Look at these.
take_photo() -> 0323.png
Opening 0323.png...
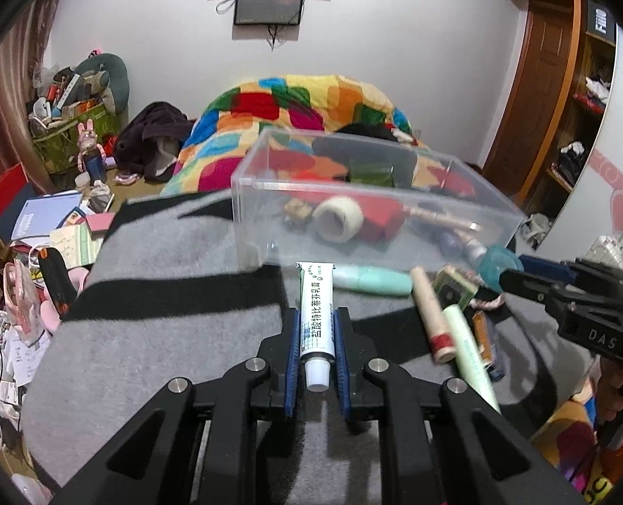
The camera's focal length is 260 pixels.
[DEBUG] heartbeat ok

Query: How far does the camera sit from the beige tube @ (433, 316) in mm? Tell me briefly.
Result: Roughly 161 millimeters.
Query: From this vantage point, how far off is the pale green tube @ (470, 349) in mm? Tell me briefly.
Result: It's 135 millimeters away.
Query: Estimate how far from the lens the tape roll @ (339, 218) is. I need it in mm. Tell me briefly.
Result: 175 millimeters, roughly.
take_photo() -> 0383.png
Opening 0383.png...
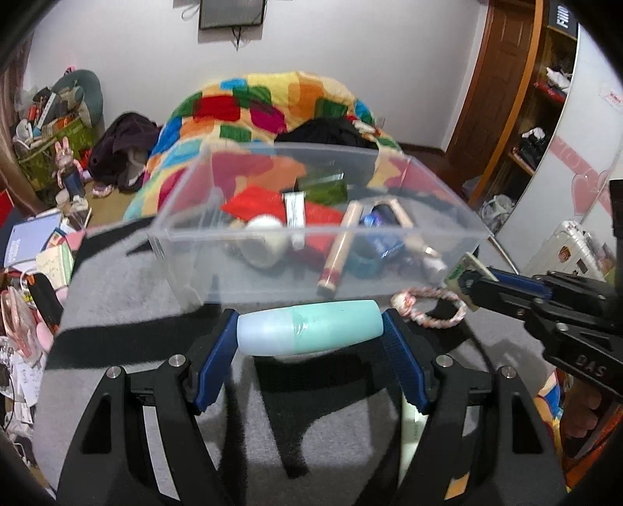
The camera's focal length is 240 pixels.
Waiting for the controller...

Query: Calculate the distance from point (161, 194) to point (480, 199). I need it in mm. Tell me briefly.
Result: Straight line: 1631 millimeters.
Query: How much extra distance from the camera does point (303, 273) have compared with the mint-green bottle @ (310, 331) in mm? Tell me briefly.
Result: Looks like 60 millimeters.
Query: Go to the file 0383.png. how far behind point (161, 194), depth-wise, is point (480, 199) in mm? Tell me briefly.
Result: Point (480, 199) is farther by 868 millimeters.
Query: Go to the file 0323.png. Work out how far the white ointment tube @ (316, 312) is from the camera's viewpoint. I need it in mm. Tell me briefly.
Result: Approximately 117 millimeters.
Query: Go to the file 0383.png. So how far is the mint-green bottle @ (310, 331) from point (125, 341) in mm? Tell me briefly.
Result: It comes to 149 millimeters.
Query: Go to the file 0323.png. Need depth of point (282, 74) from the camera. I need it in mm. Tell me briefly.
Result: The camera is 1371 millimeters from point (282, 74).
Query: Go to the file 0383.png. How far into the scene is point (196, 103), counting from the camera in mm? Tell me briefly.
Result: Maybe 608 millimeters.
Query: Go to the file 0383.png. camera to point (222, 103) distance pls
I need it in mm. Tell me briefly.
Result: Close to 632 millimeters.
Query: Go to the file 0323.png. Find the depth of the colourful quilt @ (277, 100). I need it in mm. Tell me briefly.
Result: I'd say 733 millimeters.
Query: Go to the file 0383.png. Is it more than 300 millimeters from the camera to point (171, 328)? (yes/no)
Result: no
